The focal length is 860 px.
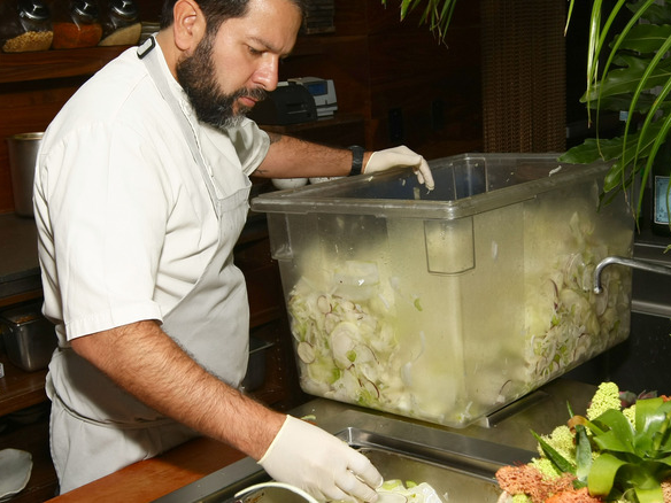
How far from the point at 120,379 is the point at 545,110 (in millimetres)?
2819

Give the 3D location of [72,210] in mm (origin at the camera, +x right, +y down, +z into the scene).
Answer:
(-319, -50, 1052)

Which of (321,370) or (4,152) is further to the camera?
(4,152)

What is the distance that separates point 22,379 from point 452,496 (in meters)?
1.24

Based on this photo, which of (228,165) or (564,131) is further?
(564,131)

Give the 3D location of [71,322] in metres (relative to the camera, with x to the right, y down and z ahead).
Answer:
(-0.32, 0.09, 1.05)

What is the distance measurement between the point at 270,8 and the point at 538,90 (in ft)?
8.03

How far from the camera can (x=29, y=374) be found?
2.01m

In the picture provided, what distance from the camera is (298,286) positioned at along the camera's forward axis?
50.1 inches

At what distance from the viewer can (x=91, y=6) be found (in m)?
2.35

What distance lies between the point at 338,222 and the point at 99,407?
55cm

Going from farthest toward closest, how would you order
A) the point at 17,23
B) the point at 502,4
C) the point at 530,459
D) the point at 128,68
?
1. the point at 502,4
2. the point at 17,23
3. the point at 128,68
4. the point at 530,459

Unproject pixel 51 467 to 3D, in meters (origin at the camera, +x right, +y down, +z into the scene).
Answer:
(-0.71, 0.54, 2.16)

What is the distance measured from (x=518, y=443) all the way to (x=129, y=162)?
0.64 m

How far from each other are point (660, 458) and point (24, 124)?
223cm

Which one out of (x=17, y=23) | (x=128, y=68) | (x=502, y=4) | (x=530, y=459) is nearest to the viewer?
(x=530, y=459)

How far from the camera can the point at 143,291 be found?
1045mm

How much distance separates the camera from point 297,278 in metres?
1.27

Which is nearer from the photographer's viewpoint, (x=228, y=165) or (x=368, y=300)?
(x=368, y=300)

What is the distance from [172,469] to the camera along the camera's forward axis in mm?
1182

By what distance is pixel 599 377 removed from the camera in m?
1.69

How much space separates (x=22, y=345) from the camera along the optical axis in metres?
1.98

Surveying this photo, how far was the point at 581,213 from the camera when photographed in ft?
4.24
